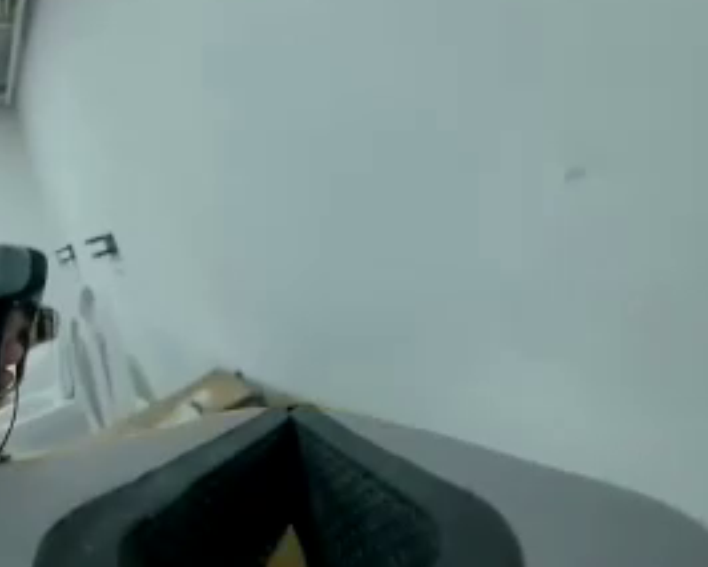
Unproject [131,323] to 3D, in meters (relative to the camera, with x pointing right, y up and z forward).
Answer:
(-1.020, -0.215, 1.697)

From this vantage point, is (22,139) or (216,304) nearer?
(216,304)

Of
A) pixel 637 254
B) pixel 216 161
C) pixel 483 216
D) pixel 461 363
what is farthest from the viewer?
pixel 216 161

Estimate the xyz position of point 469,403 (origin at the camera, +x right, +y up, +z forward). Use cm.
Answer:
(17.4, -18.1, 60.4)

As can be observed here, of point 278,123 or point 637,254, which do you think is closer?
point 637,254

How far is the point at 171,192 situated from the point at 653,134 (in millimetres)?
1020

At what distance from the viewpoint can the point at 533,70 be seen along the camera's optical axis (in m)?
0.371

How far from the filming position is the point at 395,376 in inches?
27.07

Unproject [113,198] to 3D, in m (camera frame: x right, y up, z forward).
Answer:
(-0.903, 0.300, 1.308)

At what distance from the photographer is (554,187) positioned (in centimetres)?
41.2

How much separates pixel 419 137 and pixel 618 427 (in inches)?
17.43

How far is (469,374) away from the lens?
585 mm

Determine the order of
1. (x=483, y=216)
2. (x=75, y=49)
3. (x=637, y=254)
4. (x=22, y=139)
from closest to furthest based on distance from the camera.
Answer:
(x=637, y=254)
(x=483, y=216)
(x=75, y=49)
(x=22, y=139)

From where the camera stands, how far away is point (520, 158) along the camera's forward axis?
0.423 m

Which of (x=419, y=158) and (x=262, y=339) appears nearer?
(x=419, y=158)

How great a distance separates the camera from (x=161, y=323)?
138.7 centimetres

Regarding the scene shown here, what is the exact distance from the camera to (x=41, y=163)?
6.991ft

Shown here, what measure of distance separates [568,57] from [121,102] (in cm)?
119.3

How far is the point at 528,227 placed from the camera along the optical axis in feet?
1.477

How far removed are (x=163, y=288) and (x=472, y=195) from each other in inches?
43.57

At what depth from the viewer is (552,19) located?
336 millimetres

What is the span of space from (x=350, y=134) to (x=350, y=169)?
0.172 ft

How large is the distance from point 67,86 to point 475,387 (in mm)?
1836
